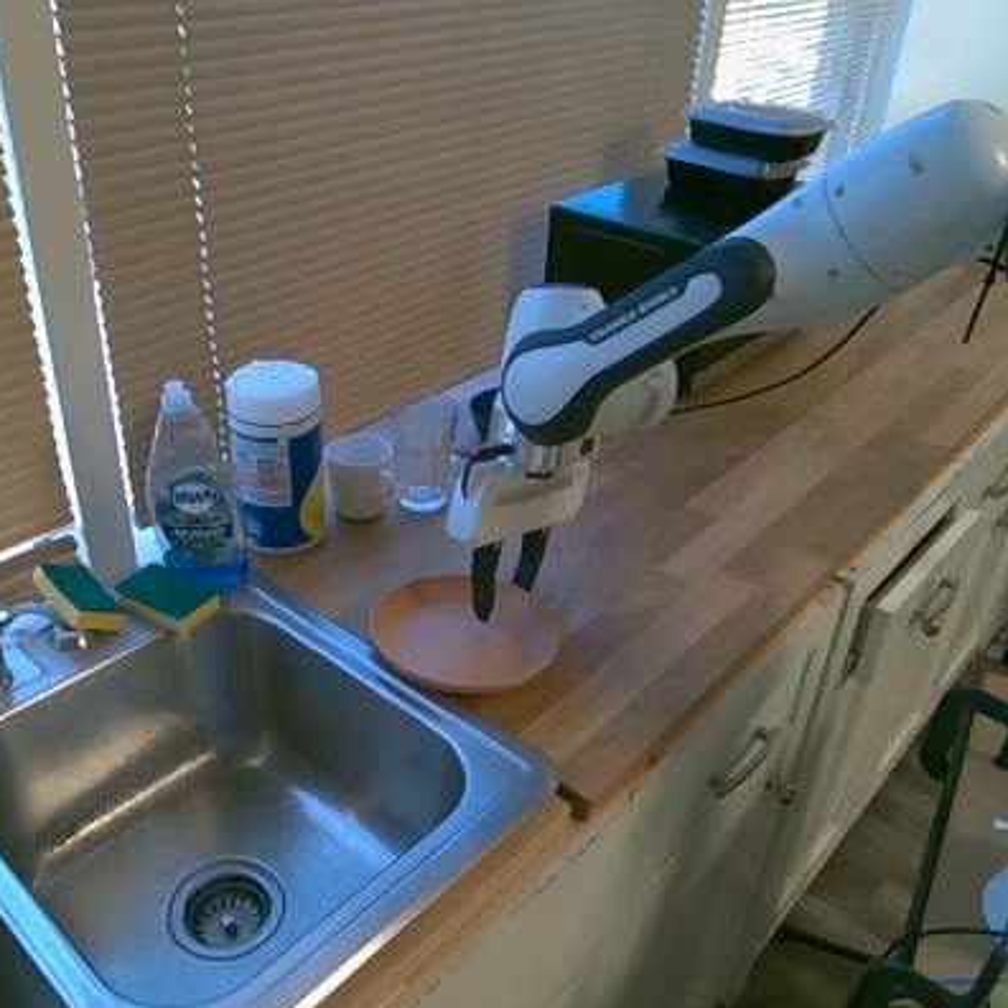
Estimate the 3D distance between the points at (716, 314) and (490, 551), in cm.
35.4
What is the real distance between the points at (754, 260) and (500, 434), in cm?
32.4
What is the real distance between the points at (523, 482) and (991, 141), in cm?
48.8
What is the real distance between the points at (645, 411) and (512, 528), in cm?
18.9
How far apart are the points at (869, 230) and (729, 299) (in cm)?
10.2
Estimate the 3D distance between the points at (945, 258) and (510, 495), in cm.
43.3
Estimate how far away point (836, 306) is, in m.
0.76
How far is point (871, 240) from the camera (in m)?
0.72
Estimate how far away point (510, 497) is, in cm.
102.1
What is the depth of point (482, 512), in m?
0.99
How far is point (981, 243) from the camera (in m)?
0.71
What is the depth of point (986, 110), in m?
0.68
